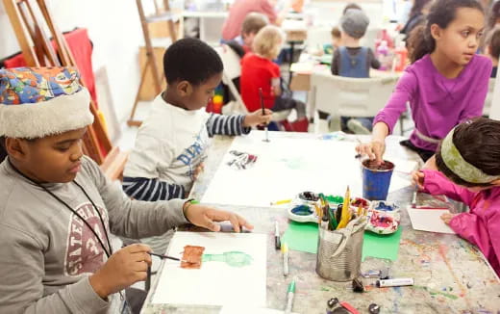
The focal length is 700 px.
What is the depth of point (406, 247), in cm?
174.5
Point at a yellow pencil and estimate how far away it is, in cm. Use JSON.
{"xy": [345, 210], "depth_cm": 159.5}
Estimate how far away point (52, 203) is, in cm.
161.9
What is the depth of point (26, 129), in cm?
151.3
